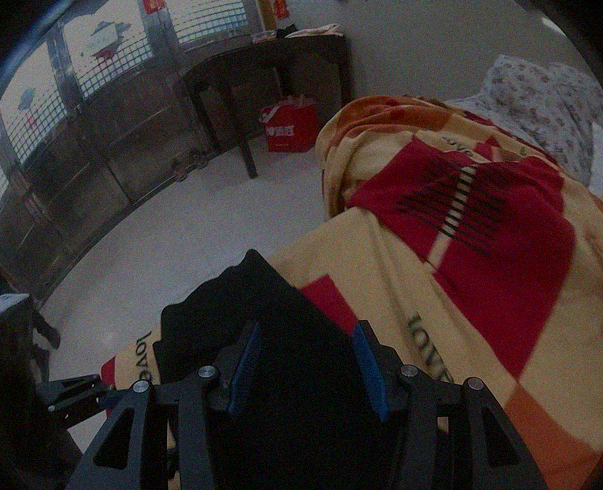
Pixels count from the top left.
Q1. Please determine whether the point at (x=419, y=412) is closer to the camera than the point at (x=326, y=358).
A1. Yes

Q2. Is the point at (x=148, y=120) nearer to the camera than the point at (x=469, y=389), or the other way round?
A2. point at (x=469, y=389)

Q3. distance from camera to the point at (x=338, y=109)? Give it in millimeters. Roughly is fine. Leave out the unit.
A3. 1361

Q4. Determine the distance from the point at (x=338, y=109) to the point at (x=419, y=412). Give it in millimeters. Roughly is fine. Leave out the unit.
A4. 1764

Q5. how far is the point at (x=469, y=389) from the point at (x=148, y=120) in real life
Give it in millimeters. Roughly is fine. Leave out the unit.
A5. 2126

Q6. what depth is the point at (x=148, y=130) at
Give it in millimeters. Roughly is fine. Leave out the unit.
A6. 1316

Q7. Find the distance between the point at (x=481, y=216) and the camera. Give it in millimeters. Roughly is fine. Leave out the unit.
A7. 160

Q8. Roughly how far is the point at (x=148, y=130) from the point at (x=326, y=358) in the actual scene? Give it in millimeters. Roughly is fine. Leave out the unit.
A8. 2068

